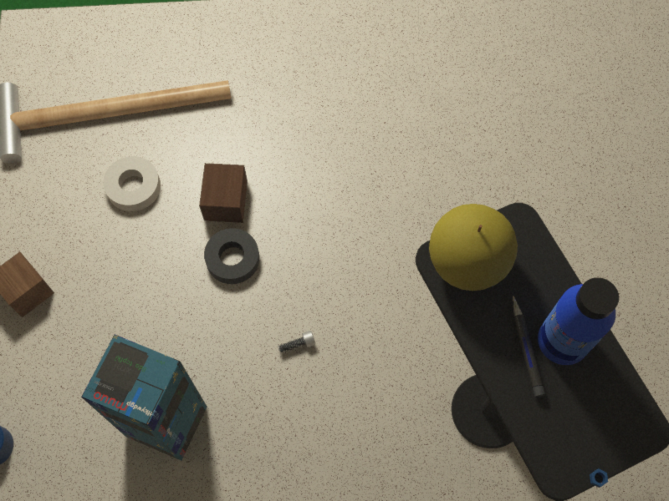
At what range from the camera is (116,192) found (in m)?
1.15

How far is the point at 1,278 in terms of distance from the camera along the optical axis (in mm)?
1071

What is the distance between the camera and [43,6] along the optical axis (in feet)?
7.75

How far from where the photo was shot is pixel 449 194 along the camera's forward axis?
1.17 metres

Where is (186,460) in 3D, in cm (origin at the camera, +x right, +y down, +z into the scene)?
(-17.1, 24.3, 103.6)

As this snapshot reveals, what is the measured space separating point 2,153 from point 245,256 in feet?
1.15

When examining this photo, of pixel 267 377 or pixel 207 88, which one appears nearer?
pixel 267 377

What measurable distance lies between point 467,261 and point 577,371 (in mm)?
142

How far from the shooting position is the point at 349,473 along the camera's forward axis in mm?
1030

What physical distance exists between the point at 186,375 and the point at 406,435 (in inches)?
11.12

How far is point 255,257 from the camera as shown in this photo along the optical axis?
111.3cm

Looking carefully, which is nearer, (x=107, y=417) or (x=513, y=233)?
(x=513, y=233)

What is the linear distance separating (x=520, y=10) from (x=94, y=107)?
610 millimetres

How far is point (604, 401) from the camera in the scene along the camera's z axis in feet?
2.54

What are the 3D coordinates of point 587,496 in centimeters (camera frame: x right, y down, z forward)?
(28.8, 28.0, 102.0)

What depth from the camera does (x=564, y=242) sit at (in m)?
1.14

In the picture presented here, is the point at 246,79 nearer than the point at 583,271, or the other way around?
the point at 583,271
